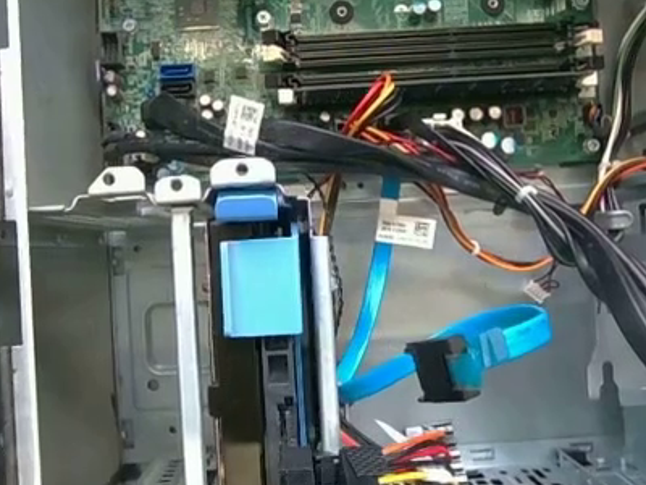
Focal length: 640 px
Q1. Looking at this photo, what's the depth of pixel (x=31, y=422)?
A1. about 15.9 cm

Q2. Which is nearer in depth, pixel (x=265, y=134) or pixel (x=423, y=8)?
A2. pixel (x=265, y=134)

Q3. Quick check: how far is pixel (x=155, y=369) from pixel (x=31, y=422)?
A3. about 16.4 cm

Q4. What is the Euclidean distance between pixel (x=254, y=404) and pixel (x=265, y=134)?
A4. about 10.6 cm

Q5. Along the viewing direction, how far away is pixel (x=254, y=404)?
A5. about 17.7 cm

Q6. Find the distance between pixel (x=155, y=369) and the camera.
A6. about 32.2 cm

Q7. What's the length of the vector from pixel (x=367, y=395) to pixel (x=616, y=63)?
A7. about 21.6 cm

Q8. Looking at this photo, what's the depth of pixel (x=616, y=63)?
A8. about 32.7 cm

